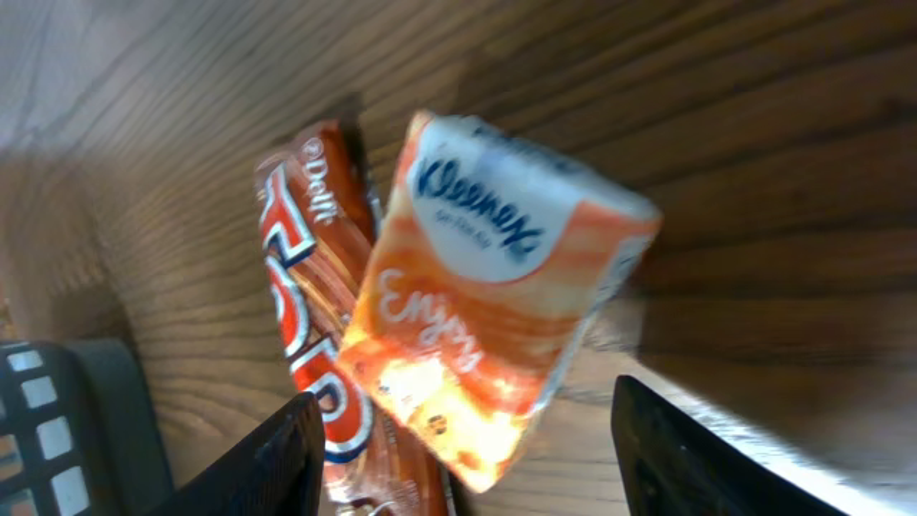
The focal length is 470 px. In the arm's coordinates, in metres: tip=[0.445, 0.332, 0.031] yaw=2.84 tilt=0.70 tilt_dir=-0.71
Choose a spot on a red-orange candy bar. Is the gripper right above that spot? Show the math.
Red-orange candy bar: at (310, 310)
Where the gripper would land: (477, 410)
Offset right in the image ≈ -0.061 m
Offset up in the image ≈ 0.011 m
Image right, in the arm's axes = (cos(yaw), sin(yaw)) = (cos(2.84), sin(2.84)) = (-0.955, 0.297)
Image up, in the arm's axes = (-sin(yaw), cos(yaw)) = (-0.297, -0.955)
Move = offset right × image right + offset up × image up = -0.061 × (-0.955, 0.297) + 0.011 × (-0.297, -0.955) = (0.055, -0.029) m
New position = tip + move = (0.445, 0.332) + (0.055, -0.029) = (0.500, 0.303) m
Distance to move = √(0.055² + (-0.029)²) = 0.062 m
Lined up (within 0.02 m)? 0.062 ≥ 0.02, so no
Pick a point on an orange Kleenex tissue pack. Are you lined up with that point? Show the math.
Orange Kleenex tissue pack: at (487, 316)
Where the gripper would land: (477, 410)
Offset right in the image ≈ 0.004 m
Offset up in the image ≈ 0.022 m
Image right, in the arm's axes = (cos(yaw), sin(yaw)) = (cos(2.84), sin(2.84)) = (-0.955, 0.297)
Image up, in the arm's axes = (-sin(yaw), cos(yaw)) = (-0.297, -0.955)
Move = offset right × image right + offset up × image up = 0.004 × (-0.955, 0.297) + 0.022 × (-0.297, -0.955) = (-0.010, -0.020) m
New position = tip + move = (0.445, 0.332) + (-0.010, -0.020) = (0.435, 0.312) m
Distance to move = √((-0.010)² + (-0.020)²) = 0.022 m
Lined up (within 0.02 m)? 0.022 ≥ 0.02, so no
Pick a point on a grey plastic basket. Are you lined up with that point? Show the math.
Grey plastic basket: at (59, 416)
Where the gripper would land: (477, 410)
Offset right in the image ≈ -0.280 m
Offset up in the image ≈ -0.088 m
Image right, in the arm's axes = (cos(yaw), sin(yaw)) = (cos(2.84), sin(2.84)) = (-0.955, 0.297)
Image up, in the arm's axes = (-sin(yaw), cos(yaw)) = (-0.297, -0.955)
Move = offset right × image right + offset up × image up = -0.280 × (-0.955, 0.297) + (-0.088) × (-0.297, -0.955) = (0.294, 0.001) m
New position = tip + move = (0.445, 0.332) + (0.294, 0.001) = (0.739, 0.333) m
Distance to move = √(0.294² + 0.001²) = 0.294 m
Lined up (within 0.02 m)? 0.294 ≥ 0.02, so no
